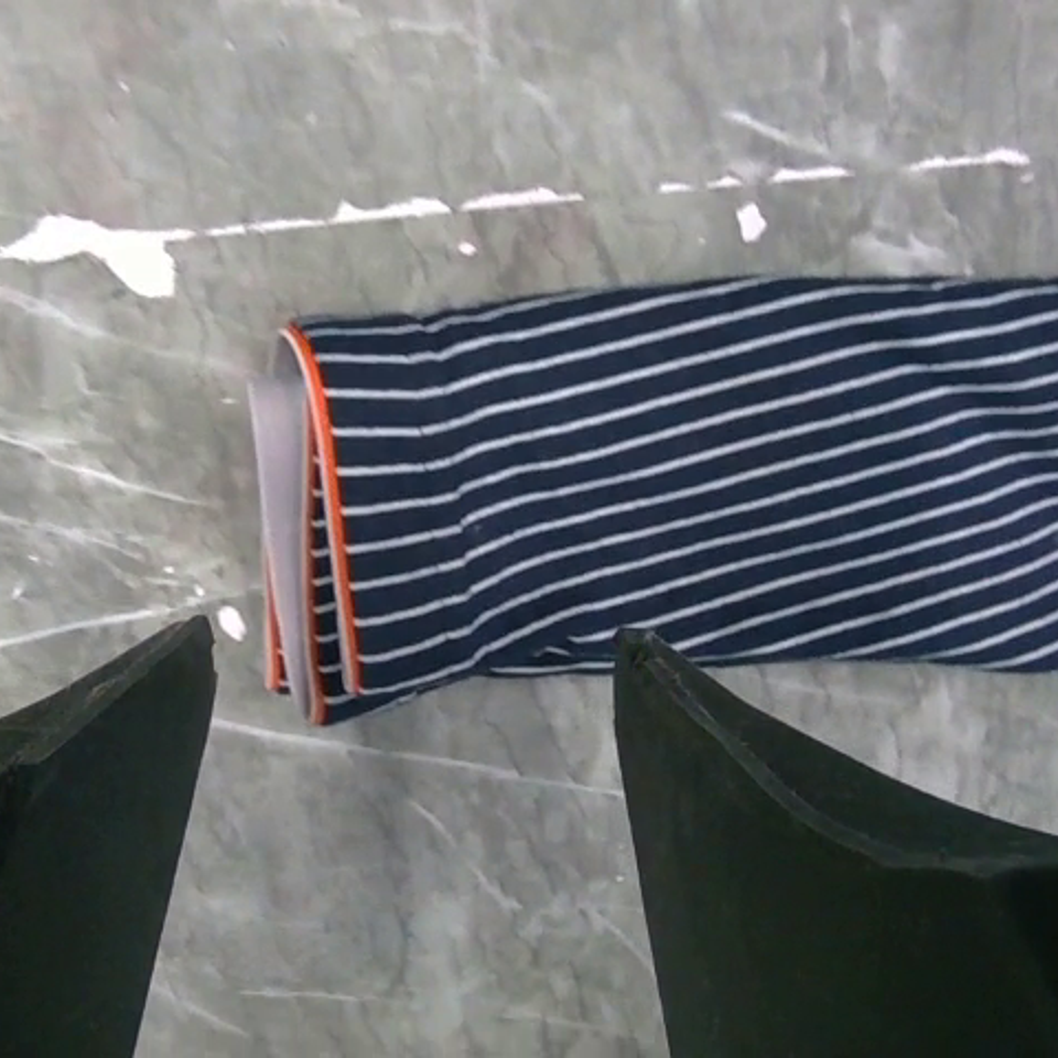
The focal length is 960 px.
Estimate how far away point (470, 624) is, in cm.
20.3
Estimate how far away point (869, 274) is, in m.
0.209
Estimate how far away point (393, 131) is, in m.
0.188
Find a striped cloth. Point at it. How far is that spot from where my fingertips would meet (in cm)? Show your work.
Where the fingertips would meet: pixel (405, 645), depth ≈ 14.9 cm
Striped cloth: pixel (1012, 474), depth ≈ 21.3 cm
Ahead = object depth - fingertip depth = 21.3 - 14.9 = 6.4 cm
Right of the fingertips ≈ 13.3 cm
Down from the fingertips ≈ -3.0 cm
Distance = √(ahead² + right² + down²) = √(6.4² + 13.3² + (-3.0)²) = 15.1 cm
